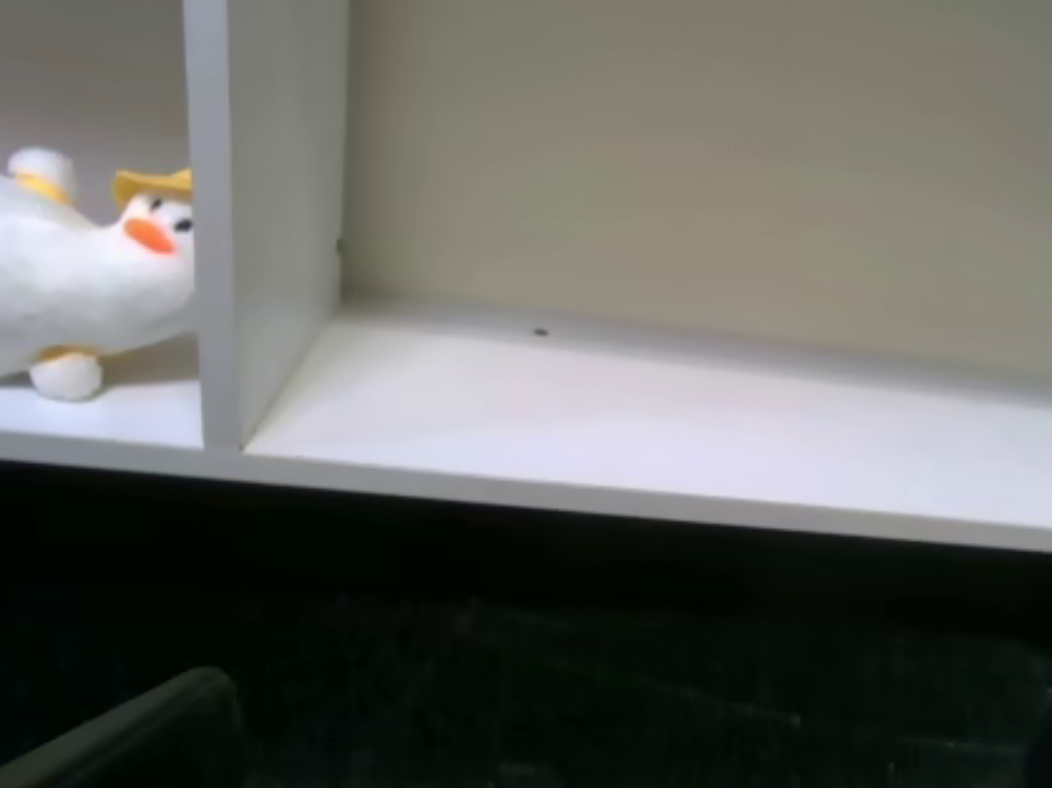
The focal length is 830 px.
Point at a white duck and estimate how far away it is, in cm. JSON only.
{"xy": [11, 290], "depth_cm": 29.2}
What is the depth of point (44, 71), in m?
0.402
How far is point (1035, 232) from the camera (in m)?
0.494
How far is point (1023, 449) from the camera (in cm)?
43.4
